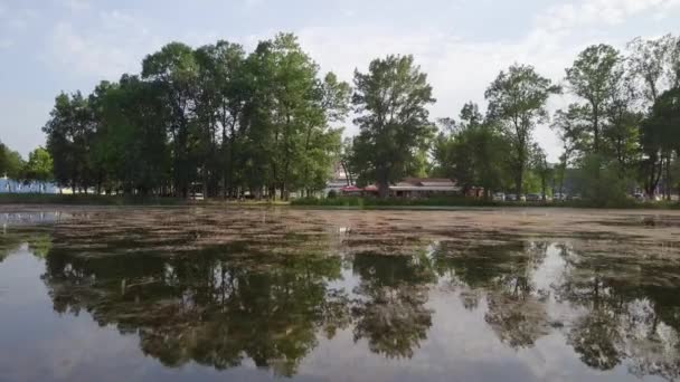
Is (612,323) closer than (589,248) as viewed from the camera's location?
Yes

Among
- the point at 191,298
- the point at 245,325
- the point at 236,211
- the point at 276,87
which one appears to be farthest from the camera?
the point at 276,87

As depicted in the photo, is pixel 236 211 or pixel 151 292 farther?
pixel 236 211

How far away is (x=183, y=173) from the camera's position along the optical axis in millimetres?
57500

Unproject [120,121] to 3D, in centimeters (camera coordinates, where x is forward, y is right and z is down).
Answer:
(5738, -2700, -859)

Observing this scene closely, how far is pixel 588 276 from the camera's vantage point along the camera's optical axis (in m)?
11.0

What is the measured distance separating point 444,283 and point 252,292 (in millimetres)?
4239

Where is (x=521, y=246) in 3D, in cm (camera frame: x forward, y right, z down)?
(1706, 664, 202)

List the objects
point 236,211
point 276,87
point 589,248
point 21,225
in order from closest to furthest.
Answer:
point 589,248 < point 21,225 < point 236,211 < point 276,87

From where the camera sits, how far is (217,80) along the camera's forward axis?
184ft

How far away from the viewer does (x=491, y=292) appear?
9398mm

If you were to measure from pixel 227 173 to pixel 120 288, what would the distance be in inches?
1926

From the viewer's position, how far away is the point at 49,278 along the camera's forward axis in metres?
10.4

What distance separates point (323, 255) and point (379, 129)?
4557 centimetres

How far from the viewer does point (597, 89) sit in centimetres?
5844

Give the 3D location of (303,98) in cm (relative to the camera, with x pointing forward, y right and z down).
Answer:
(5753, -448, -1137)

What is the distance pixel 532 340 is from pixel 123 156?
56.9m

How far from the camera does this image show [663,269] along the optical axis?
1187cm

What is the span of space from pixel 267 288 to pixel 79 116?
227 ft

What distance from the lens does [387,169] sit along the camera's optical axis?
57.9 meters

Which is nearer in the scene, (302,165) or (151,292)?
(151,292)

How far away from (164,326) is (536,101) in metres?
63.4

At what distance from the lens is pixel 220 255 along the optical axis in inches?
543
